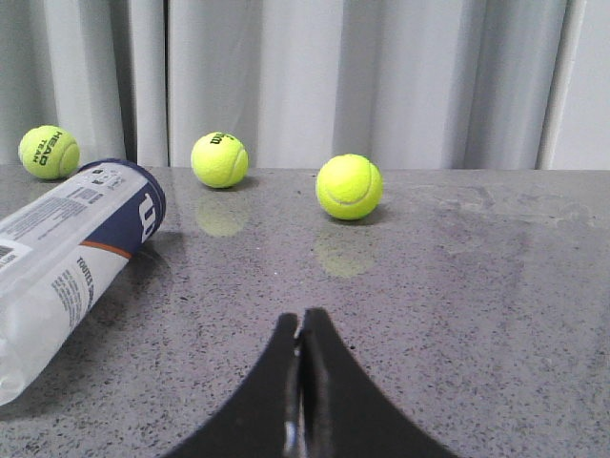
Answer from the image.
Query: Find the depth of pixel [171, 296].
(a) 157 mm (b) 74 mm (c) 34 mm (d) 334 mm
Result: d
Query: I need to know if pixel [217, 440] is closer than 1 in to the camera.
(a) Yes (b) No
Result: b
